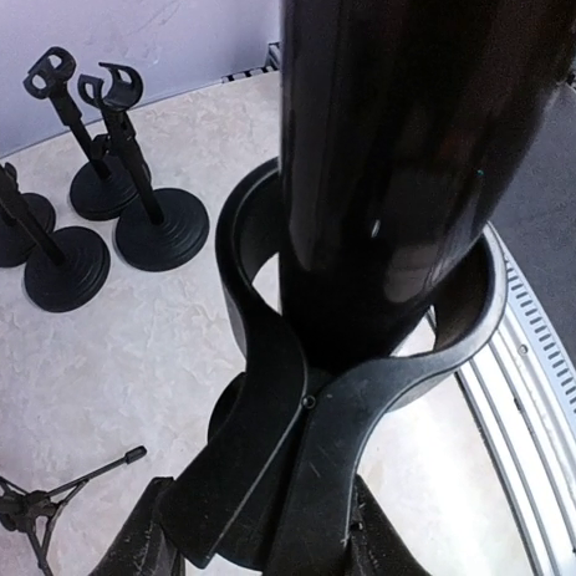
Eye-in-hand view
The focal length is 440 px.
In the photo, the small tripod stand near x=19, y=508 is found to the left of the gripper.
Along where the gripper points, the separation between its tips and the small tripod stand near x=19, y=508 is 11.7 centimeters.
